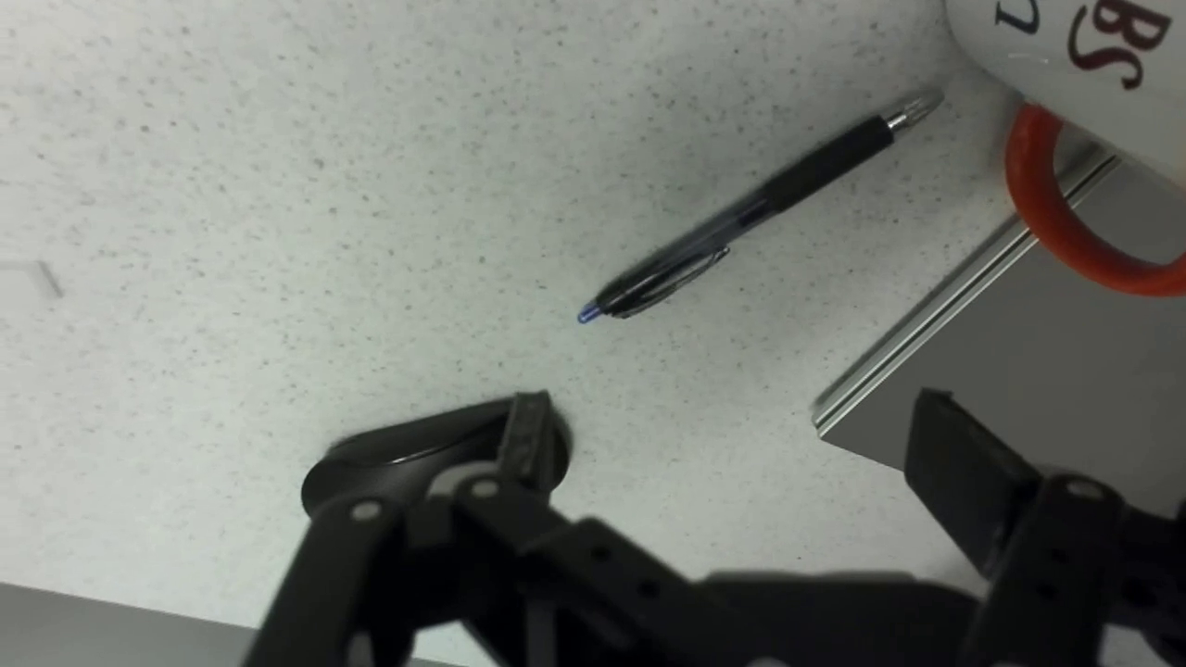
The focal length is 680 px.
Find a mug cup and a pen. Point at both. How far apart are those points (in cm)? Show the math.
Mug cup: at (1083, 73), depth ≈ 15.5 cm
Pen: at (763, 205), depth ≈ 23.5 cm
Offset in the image plane ≈ 5.5 cm
Depth offset = 23.5 - 15.5 = 8.0 cm
Straight-line distance = sqrt(offset in the image plane^2 + depth offset^2) = sqrt(5.5^2 + 8.0^2) = 9.7 cm
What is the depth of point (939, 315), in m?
0.266
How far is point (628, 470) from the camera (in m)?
0.328
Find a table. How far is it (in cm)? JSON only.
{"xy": [277, 205], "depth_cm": 21.8}
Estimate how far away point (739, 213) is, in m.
0.237
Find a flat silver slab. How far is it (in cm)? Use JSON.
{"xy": [1046, 360], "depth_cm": 28.0}
